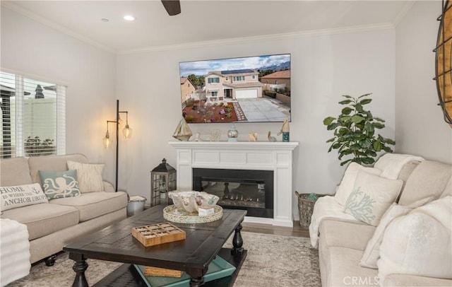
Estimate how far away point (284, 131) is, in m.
3.955
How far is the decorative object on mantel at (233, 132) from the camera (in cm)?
414.5
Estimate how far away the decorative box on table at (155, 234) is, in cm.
195.0
